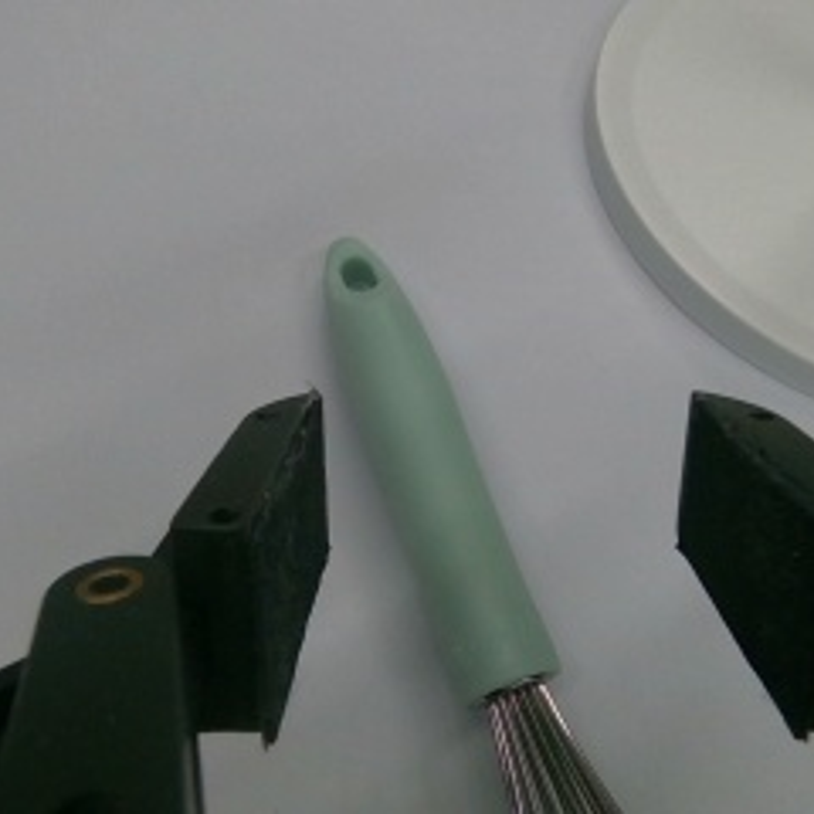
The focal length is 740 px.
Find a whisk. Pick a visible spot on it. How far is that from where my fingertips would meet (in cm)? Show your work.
Where the fingertips would meet: pixel (490, 456), depth: about 11.4 cm
Whisk: pixel (493, 642), depth: about 14.3 cm
Forward = object depth - fingertip depth = 14.3 - 11.4 = 2.9 cm
Right of the fingertips: about 0.3 cm
Down from the fingertips: about 3.8 cm
Straight-line distance = sqrt(forward^2 + right^2 + down^2) = sqrt(2.9^2 + 0.3^2 + 3.8^2) = 4.8 cm
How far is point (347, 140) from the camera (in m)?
0.235
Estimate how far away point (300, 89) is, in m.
0.244
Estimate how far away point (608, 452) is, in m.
0.191
